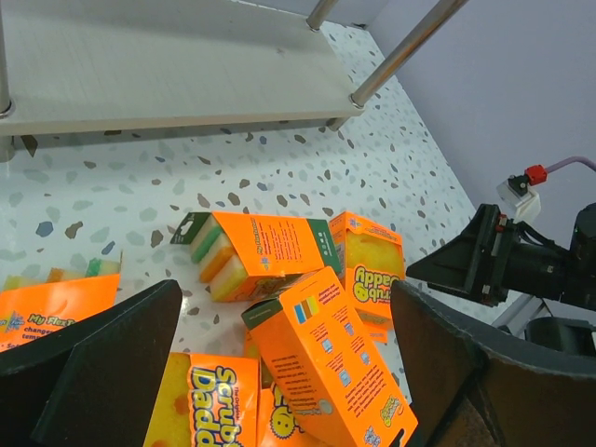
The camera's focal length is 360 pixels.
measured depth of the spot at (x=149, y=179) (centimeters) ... 39.8
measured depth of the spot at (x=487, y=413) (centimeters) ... 7.3
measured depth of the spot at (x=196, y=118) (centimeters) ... 39.3
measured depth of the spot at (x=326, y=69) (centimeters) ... 57.5
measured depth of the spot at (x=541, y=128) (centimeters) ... 70.2
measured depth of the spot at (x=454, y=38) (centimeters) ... 78.1
